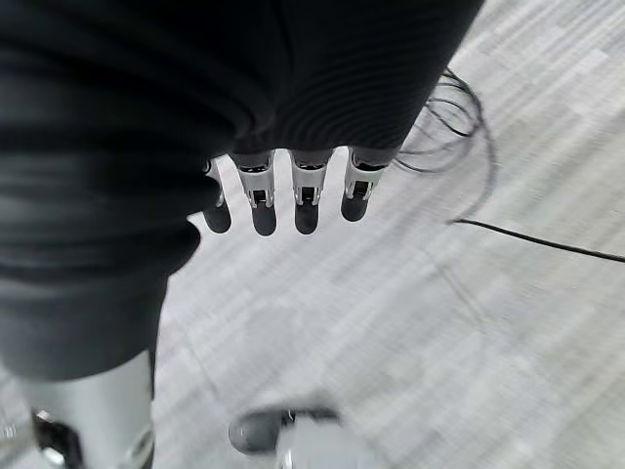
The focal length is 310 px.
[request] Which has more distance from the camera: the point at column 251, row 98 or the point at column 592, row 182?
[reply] the point at column 592, row 182
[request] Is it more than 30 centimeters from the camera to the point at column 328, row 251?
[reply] yes
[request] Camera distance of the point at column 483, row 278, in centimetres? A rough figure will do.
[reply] about 58 centimeters
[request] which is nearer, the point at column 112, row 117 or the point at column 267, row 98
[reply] the point at column 112, row 117
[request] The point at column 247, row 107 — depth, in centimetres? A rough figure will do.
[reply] about 6 centimeters
